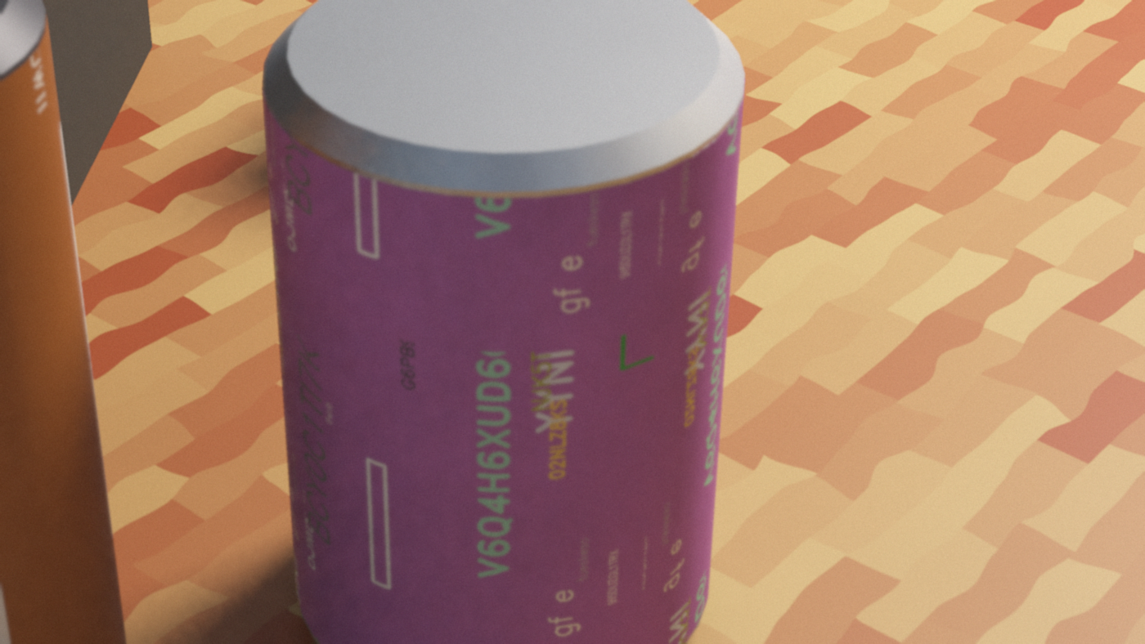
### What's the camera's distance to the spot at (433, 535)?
34.7 cm

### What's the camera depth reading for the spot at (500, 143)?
31.3 cm

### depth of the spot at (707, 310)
34.4 cm

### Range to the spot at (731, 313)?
47.6 cm

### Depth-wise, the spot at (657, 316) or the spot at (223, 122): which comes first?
the spot at (657, 316)

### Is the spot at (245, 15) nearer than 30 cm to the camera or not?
no

